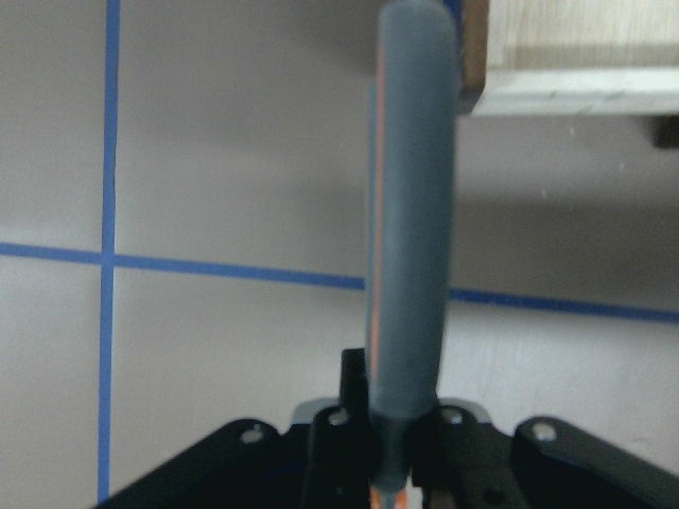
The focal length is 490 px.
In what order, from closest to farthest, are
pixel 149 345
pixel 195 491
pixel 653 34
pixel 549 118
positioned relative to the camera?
1. pixel 195 491
2. pixel 653 34
3. pixel 549 118
4. pixel 149 345

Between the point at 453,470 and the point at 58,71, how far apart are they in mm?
409

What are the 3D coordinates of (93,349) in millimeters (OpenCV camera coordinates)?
(-200, 77, 392)

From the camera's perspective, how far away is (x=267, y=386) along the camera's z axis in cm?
38.9

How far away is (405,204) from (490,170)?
0.962ft

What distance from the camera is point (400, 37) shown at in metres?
0.092

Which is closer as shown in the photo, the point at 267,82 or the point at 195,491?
the point at 195,491

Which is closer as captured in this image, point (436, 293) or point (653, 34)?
point (436, 293)

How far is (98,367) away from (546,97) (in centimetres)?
37.6

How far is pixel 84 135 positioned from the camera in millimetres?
375

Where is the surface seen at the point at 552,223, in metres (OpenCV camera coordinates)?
(0.156, -0.023, 0.369)

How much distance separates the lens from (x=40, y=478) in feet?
1.329

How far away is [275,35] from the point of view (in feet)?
1.194

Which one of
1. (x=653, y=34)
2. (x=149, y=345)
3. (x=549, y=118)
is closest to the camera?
(x=653, y=34)

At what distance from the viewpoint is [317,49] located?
364 mm

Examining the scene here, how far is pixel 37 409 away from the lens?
0.399m

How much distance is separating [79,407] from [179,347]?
10.0 centimetres

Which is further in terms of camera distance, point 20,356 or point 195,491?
point 20,356

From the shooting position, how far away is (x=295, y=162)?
37.1cm

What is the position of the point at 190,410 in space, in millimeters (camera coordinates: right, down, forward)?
(-123, 127, 394)

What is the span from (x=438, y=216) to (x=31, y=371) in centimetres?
41.7

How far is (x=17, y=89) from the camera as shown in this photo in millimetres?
375

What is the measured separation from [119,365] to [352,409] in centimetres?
33.7
